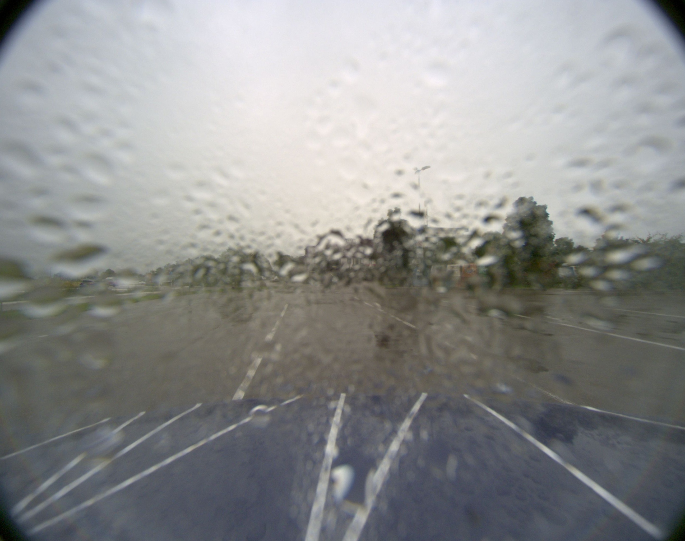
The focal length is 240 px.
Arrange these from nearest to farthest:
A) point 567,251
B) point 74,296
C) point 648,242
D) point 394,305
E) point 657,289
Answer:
point 394,305 → point 657,289 → point 648,242 → point 74,296 → point 567,251

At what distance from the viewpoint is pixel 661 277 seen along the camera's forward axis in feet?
41.8

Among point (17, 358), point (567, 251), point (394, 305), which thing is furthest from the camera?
point (567, 251)

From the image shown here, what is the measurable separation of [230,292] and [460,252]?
94.6 ft

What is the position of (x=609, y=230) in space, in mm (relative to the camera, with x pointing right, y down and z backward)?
(45250, -7209, -40995)

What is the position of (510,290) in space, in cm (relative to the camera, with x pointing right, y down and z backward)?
(1037, 106, -1498)

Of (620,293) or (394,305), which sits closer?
(394,305)

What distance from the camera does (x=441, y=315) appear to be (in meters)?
8.25

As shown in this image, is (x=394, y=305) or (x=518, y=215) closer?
(x=394, y=305)

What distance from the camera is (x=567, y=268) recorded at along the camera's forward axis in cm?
1551

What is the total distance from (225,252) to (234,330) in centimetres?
2445

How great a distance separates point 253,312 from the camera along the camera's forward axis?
998 centimetres

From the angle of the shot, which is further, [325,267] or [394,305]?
[325,267]

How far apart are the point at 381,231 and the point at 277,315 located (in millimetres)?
15632

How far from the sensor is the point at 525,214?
61.1 ft

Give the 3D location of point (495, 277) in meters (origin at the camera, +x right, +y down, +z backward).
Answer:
(9.92, 0.29, -15.79)

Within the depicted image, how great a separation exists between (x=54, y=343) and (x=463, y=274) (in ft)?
64.0

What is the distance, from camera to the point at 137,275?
38844 millimetres

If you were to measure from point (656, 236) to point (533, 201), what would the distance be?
6.91m

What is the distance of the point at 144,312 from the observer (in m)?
10.3

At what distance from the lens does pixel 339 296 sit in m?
15.5

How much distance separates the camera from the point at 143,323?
318 inches

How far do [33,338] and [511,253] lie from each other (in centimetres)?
2567
